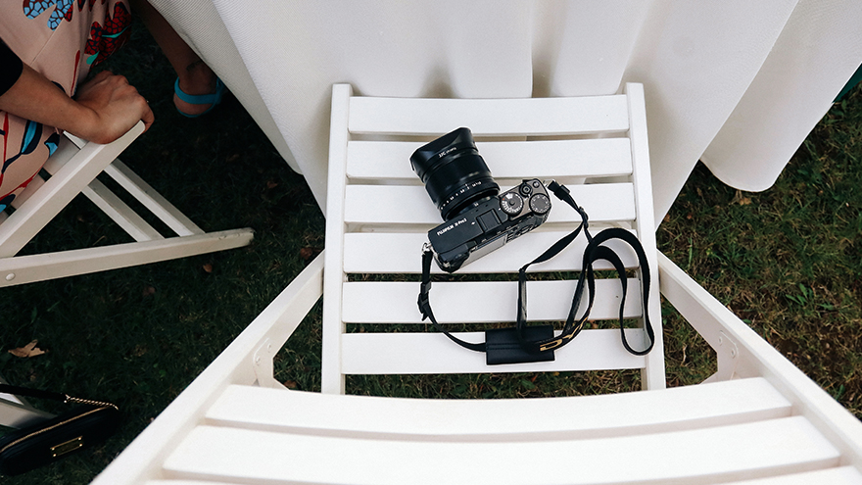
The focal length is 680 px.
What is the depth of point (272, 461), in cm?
48.1
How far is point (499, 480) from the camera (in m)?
0.467
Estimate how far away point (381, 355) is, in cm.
69.0
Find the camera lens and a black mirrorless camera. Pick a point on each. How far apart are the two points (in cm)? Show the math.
Camera lens: pixel (454, 172), depth ≈ 64.8 cm
Black mirrorless camera: pixel (473, 201), depth ≈ 65.3 cm
Gap in the image plane ≈ 3.2 cm
Depth gap = 65.3 - 64.8 = 0.5 cm
Distance = √(gap in the image plane² + depth gap²) = √(3.2² + 0.5²) = 3.2 cm
